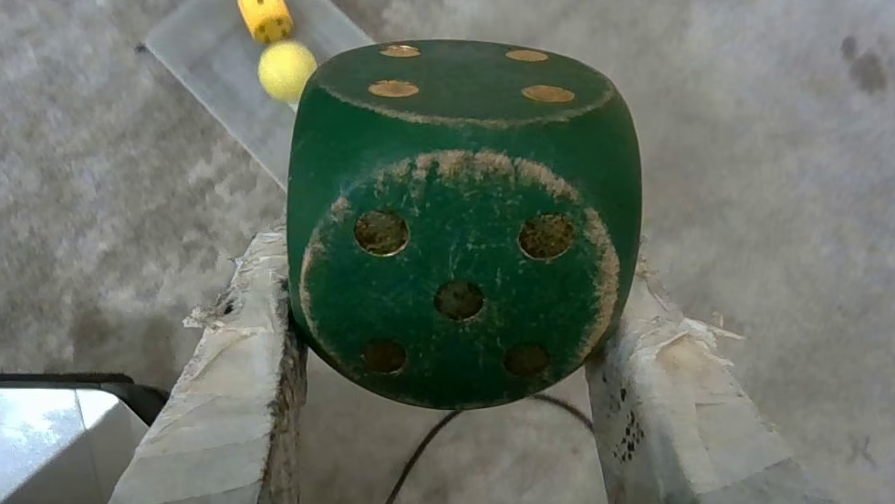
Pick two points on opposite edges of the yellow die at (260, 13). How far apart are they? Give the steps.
Actual size ≈ 5.2 cm
Edge pixels: (244, 20), (285, 3)
Size in pixels = √((285 − 244)² + (20 − 3)²) = 44 px
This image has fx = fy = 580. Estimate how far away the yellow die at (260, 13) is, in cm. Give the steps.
Depth = focal length × actual size ÷ size in pixels = 580 × 5.2 ÷ 44 = 68.5 cm
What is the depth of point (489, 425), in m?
0.633
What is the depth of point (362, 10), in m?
0.722
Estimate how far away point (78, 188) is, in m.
0.701
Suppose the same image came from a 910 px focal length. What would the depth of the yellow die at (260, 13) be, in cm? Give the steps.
Depth = focal length × actual size ÷ size in pixels = 910 × 5.2 ÷ 44 = 107.5 cm
